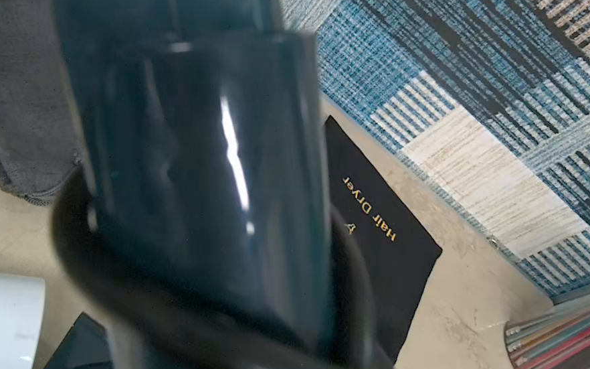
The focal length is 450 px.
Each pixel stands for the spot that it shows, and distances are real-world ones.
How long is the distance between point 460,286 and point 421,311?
9.9cm

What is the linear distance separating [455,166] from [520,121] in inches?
4.33

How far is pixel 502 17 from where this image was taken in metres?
0.553

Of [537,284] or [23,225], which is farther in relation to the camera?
[537,284]

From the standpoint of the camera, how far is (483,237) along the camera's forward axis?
75.9 centimetres

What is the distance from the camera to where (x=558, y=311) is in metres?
0.596

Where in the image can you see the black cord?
(218,333)

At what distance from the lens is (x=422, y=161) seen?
2.342 feet

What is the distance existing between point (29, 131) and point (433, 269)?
1.630 ft

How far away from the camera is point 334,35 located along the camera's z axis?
625 millimetres

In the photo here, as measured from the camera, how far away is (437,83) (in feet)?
2.064

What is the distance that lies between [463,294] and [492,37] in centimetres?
31.1

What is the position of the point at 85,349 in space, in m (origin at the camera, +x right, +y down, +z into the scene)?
(-0.130, 0.093, 0.283)

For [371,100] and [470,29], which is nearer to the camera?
[470,29]

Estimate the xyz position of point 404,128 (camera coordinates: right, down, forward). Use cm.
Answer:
(16.1, -8.2, 68.7)

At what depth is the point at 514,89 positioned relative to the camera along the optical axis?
0.606 m

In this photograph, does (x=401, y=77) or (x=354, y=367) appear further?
(x=401, y=77)

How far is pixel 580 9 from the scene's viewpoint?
52.4cm
